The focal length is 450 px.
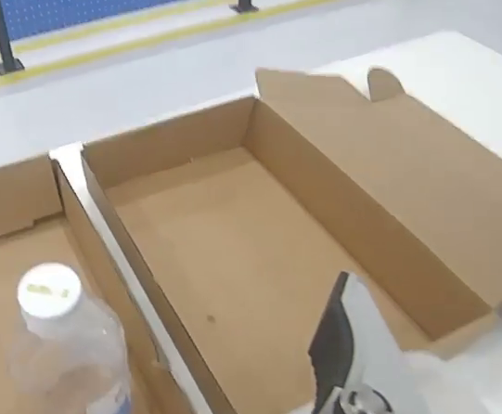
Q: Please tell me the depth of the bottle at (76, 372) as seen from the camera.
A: 21.1 cm
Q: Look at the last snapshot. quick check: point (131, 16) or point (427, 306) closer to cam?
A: point (427, 306)
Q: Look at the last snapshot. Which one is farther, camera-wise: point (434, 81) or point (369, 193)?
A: point (434, 81)
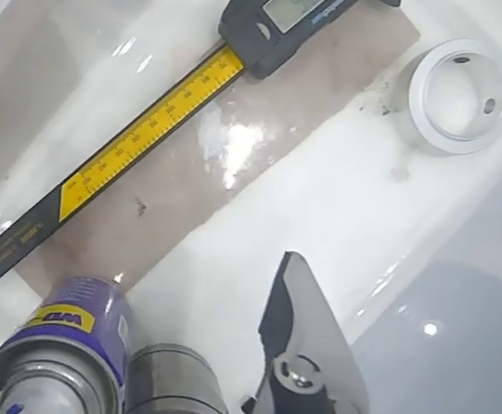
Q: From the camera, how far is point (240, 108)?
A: 21.9 cm
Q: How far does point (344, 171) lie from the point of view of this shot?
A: 23.1 cm
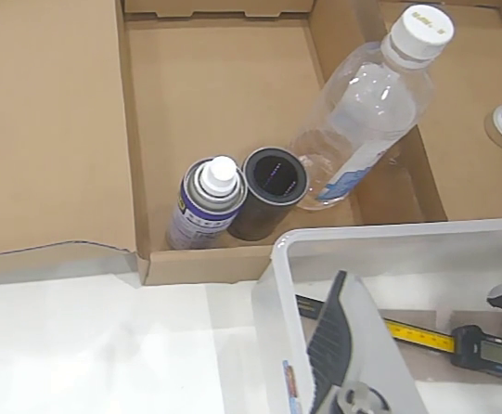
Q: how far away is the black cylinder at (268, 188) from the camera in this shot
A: 37.4 cm
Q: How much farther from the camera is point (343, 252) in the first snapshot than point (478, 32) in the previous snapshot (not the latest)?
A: 23.5 cm
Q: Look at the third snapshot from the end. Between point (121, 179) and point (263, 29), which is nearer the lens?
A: point (121, 179)
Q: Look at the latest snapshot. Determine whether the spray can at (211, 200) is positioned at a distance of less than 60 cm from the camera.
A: yep
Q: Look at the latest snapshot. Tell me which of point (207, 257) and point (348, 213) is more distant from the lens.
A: point (348, 213)
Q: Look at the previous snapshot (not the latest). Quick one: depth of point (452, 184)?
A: 24.3 cm
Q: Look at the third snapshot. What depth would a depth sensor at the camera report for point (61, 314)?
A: 32.9 cm
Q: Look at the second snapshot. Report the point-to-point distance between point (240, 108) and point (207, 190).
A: 4.1 cm
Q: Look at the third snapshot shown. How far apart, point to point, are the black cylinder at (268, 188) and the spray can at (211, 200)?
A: 8.2 cm
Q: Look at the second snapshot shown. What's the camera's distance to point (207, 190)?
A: 21.7 cm
